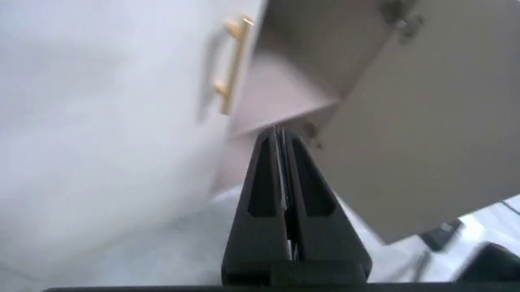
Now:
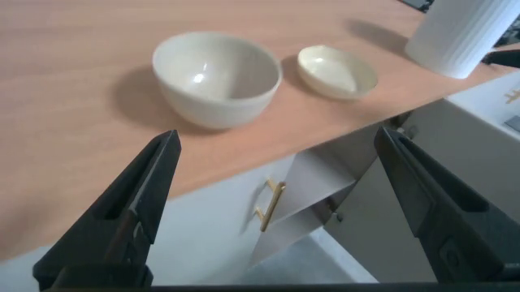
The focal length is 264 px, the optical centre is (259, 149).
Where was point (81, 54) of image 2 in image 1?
out of view
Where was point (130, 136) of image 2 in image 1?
out of view
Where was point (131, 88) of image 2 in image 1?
out of view
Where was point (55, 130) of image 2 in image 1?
out of view
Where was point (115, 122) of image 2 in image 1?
out of view
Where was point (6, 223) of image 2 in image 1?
out of view
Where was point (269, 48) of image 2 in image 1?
out of view
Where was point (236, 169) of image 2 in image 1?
out of view
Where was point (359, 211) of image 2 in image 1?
[342, 135]
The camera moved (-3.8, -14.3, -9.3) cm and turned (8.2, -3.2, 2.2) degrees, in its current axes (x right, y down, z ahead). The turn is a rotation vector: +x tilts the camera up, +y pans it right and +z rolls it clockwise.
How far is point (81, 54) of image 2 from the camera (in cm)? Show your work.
Same point in image 1: out of view, so can't triangulate
Estimated depth: about 38.3 cm
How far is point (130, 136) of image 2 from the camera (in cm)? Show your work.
Same point in image 1: out of view, so can't triangulate
Estimated depth: about 27.8 cm
